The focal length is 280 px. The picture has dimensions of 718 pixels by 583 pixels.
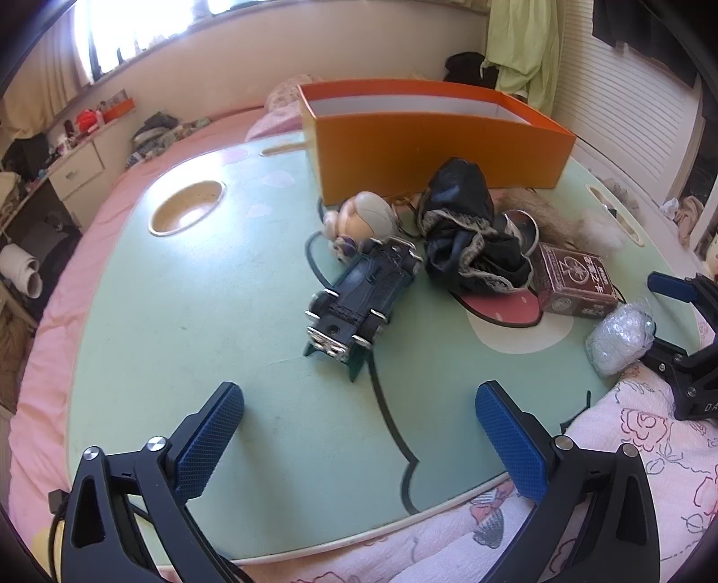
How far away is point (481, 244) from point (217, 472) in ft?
0.53

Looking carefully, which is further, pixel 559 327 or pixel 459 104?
pixel 459 104

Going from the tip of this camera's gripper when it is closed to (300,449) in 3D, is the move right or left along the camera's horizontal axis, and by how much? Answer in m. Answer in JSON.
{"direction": "left", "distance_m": 0.023}

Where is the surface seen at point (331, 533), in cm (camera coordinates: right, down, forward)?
(-1.0, 8.8, 7.9)

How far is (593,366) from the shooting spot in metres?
0.11

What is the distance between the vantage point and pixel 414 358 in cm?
12.2

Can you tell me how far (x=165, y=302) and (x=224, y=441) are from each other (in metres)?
0.10

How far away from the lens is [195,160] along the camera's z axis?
0.25 m

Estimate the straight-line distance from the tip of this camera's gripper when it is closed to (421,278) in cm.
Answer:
6.2

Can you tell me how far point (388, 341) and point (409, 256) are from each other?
0.04m

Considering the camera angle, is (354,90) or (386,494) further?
(354,90)

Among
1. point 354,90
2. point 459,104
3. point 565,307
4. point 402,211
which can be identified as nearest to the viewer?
point 565,307

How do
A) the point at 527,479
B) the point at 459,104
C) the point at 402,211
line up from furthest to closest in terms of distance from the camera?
1. the point at 459,104
2. the point at 402,211
3. the point at 527,479

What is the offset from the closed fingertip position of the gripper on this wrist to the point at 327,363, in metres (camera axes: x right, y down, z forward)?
(-0.014, -0.009, -0.009)

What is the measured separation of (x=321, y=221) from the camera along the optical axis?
0.17 meters

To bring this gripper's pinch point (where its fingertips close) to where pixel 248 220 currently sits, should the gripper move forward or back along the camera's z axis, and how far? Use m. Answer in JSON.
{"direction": "forward", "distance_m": 0.049}

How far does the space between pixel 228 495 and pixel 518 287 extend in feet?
0.55

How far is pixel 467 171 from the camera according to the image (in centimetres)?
13.0

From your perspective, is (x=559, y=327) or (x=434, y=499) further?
(x=559, y=327)

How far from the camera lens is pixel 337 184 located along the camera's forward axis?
0.557 feet

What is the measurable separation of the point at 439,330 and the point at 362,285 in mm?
45

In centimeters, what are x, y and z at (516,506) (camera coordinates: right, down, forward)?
(5.6, 7.2, 6.7)

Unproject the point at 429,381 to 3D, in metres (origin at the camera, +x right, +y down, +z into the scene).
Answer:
(0.031, 0.033, 0.115)

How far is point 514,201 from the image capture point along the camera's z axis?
146mm

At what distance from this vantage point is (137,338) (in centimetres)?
12.7

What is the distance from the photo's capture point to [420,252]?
158 mm

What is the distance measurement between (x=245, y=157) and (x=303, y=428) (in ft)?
0.87
